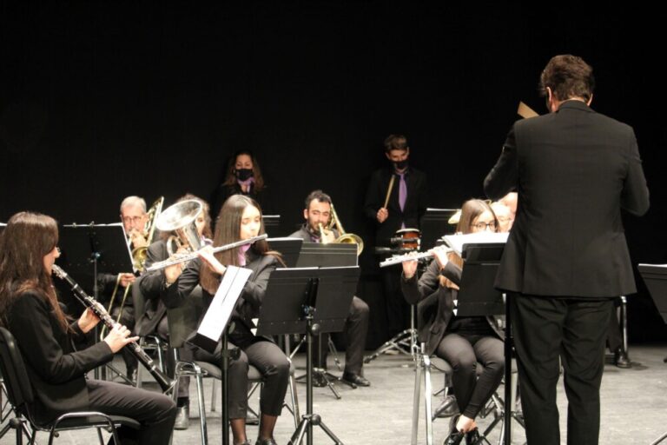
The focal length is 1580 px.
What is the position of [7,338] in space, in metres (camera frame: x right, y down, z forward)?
(-1.20, 0.42, 5.78)

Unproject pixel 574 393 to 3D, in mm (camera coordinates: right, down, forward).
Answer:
(859, 608, 5619)

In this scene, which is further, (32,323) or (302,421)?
(302,421)

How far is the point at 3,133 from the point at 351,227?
10.9 ft

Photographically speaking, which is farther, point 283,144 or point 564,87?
point 283,144

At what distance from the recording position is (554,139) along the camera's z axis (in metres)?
5.53

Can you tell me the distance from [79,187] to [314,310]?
21.5 ft

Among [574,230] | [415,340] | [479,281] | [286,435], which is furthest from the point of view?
[415,340]

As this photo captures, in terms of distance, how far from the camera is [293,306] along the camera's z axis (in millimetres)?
7091

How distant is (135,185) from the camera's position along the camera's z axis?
1352cm

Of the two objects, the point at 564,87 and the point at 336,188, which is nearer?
the point at 564,87

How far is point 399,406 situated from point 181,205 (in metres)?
2.46

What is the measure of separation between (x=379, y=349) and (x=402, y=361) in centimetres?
22

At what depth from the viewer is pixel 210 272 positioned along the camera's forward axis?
7.91 meters

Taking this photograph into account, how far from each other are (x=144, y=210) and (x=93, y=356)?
5843 mm

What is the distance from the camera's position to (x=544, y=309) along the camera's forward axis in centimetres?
557

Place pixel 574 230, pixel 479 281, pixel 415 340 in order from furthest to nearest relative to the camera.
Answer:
pixel 415 340 > pixel 479 281 > pixel 574 230

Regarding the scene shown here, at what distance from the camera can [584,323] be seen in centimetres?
558

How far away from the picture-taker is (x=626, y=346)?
42.1 ft

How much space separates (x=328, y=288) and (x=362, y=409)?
2.93 m

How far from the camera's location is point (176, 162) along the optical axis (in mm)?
13732

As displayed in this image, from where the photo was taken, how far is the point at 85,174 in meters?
13.3

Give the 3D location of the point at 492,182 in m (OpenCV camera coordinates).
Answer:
(0.58, -0.14, 5.71)
